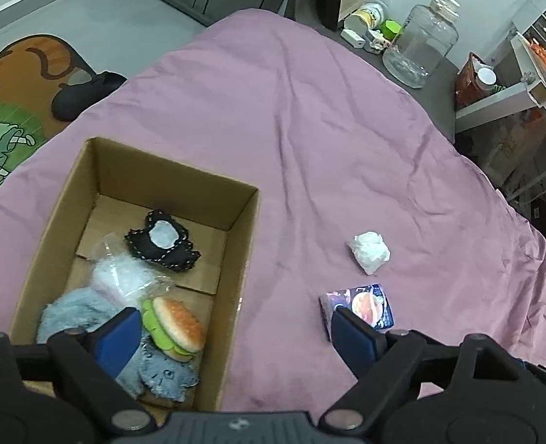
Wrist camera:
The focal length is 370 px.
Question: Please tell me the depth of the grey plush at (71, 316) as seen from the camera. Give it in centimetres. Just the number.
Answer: 23.5

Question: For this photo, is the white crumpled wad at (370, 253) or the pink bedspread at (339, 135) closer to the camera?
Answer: white crumpled wad

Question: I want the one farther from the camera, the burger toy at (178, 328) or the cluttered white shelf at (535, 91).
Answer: cluttered white shelf

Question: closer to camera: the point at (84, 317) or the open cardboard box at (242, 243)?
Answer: point at (84, 317)

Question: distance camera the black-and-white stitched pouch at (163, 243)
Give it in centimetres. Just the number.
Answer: 32.0

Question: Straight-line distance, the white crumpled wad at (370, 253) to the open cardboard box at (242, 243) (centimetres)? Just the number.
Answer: 18.0

